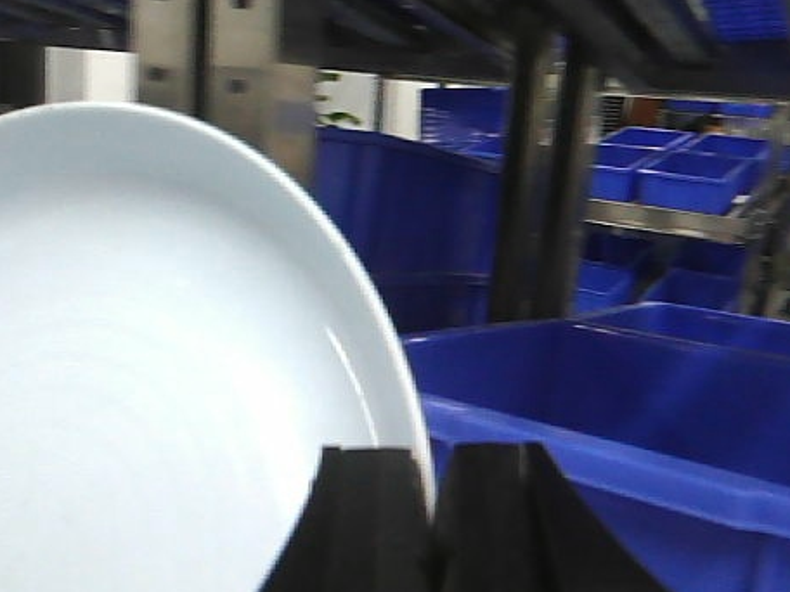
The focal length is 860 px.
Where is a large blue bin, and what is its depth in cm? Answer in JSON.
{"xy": [413, 206], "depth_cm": 97.4}
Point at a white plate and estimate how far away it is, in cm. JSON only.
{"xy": [127, 331], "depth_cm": 20.2}
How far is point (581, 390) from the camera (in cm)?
78.8
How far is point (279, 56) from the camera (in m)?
0.525
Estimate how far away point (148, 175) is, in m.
0.205
